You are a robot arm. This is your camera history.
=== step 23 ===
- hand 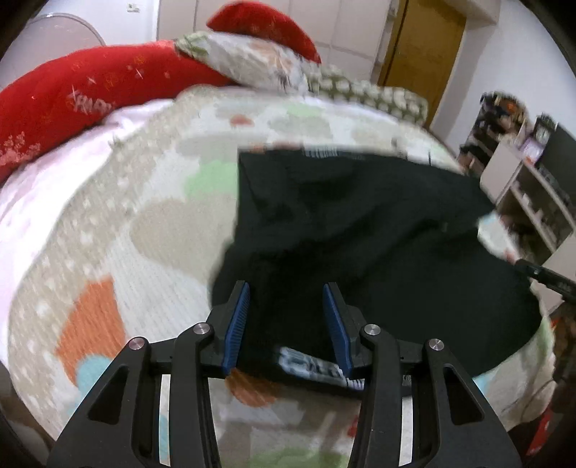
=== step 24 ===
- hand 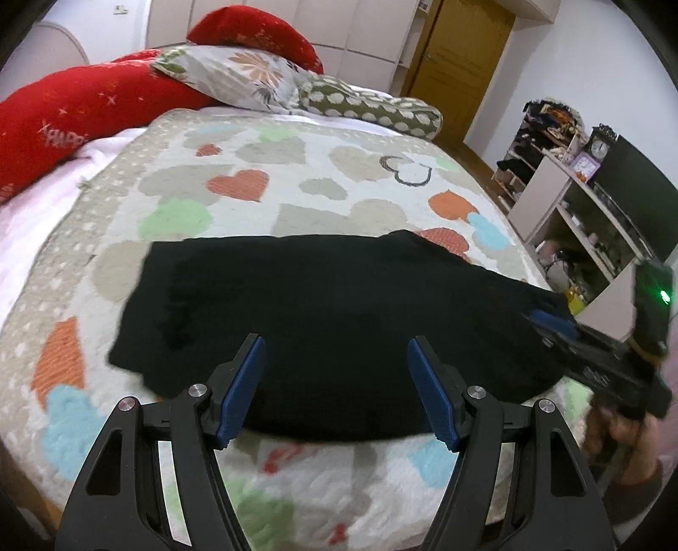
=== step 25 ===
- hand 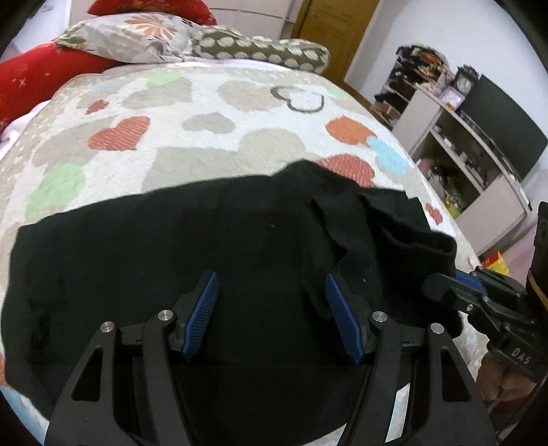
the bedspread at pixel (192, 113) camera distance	9.8 inches
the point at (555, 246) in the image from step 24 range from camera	48.1 inches
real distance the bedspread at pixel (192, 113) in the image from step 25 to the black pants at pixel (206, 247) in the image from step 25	8.6 inches
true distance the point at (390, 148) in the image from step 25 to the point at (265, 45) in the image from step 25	18.0 inches
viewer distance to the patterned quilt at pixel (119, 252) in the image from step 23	6.6 inches
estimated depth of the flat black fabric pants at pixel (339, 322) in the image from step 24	8.2 inches
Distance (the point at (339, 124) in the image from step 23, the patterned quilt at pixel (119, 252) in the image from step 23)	18.2 inches
